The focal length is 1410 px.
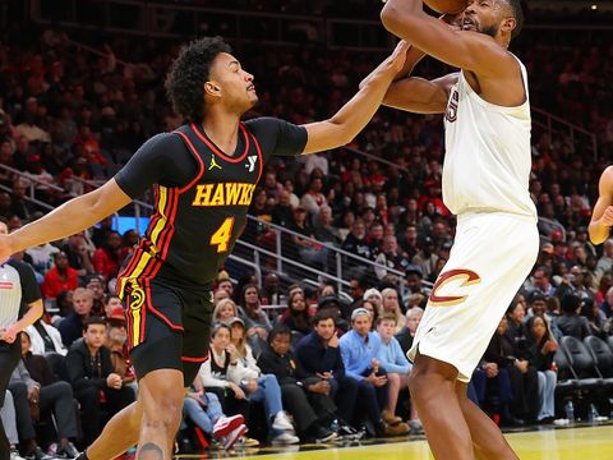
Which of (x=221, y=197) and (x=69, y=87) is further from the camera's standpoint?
(x=69, y=87)

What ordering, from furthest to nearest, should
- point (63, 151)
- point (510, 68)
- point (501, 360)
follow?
1. point (63, 151)
2. point (501, 360)
3. point (510, 68)

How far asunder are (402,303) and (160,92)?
22.7 ft

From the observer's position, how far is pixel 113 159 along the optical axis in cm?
2100

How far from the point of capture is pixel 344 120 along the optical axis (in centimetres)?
605

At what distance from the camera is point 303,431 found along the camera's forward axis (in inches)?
552

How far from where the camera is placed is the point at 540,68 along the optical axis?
101 feet

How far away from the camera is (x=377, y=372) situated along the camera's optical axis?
14.9 m

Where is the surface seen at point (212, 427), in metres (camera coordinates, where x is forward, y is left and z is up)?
(13.08, 0.87, -1.83)

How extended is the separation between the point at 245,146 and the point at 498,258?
1.12m

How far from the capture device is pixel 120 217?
763 inches

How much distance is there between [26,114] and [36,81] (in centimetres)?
126

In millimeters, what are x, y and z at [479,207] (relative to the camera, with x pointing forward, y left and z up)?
(5573, -685, 88)

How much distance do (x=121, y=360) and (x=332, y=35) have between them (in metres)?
17.9

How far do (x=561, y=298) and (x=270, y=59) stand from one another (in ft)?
32.2

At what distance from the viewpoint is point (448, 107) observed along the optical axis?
577 centimetres

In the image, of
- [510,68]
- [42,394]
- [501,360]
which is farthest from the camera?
[501,360]

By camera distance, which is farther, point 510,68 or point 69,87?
point 69,87

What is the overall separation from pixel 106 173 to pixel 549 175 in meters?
9.64

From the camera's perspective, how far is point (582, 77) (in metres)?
30.9

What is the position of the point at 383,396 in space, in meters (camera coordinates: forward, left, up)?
(15.07, -0.83, -1.79)

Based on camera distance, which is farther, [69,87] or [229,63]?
[69,87]

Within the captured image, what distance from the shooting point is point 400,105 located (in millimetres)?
6065
